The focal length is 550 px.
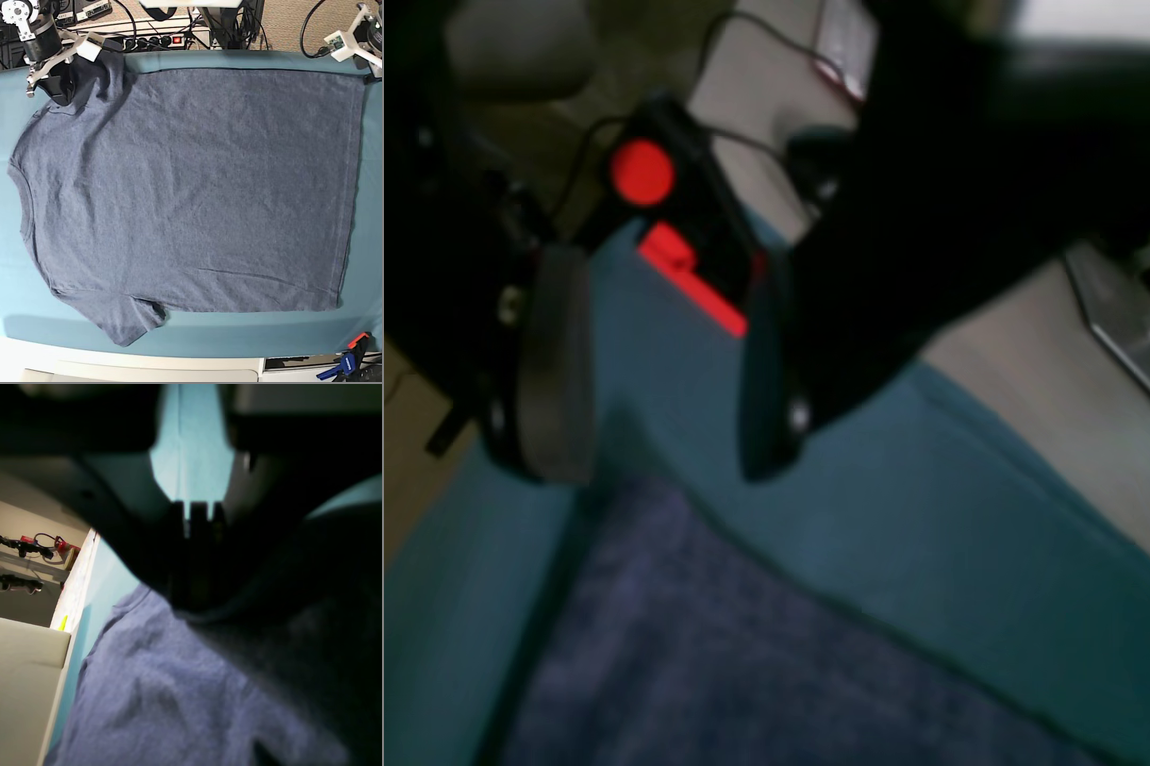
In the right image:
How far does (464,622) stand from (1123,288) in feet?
2.94

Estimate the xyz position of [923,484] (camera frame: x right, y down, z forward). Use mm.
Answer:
(75, 50, 291)

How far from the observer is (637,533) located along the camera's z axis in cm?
15.0

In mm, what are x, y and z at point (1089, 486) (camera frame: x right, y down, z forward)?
(215, 70, 443)

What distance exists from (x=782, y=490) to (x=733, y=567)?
50mm

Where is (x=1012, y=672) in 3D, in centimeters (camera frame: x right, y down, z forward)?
(9.9, 12.1, 26.4)

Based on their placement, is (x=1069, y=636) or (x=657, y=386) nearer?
(x=657, y=386)

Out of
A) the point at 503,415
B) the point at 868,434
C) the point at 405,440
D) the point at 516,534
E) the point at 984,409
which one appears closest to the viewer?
the point at 503,415

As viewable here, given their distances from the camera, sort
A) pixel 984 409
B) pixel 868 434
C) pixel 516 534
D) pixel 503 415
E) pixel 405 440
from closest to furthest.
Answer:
1. pixel 503 415
2. pixel 516 534
3. pixel 868 434
4. pixel 984 409
5. pixel 405 440

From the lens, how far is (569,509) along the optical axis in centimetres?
14.8

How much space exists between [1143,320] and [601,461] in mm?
826

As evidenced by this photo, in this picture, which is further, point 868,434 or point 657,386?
point 868,434

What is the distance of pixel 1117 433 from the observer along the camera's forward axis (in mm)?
548

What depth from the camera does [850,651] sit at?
0.20m

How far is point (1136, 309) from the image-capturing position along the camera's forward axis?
81.5cm

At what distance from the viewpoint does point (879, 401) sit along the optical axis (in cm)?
30.1

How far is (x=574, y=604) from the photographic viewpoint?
0.429ft

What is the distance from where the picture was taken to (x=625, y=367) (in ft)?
0.62

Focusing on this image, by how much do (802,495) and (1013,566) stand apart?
0.459 ft

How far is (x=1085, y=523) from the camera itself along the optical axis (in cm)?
39.2

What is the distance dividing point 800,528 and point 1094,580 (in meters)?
0.23

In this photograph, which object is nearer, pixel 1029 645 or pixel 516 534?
pixel 516 534

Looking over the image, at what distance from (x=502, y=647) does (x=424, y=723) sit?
0.064 ft
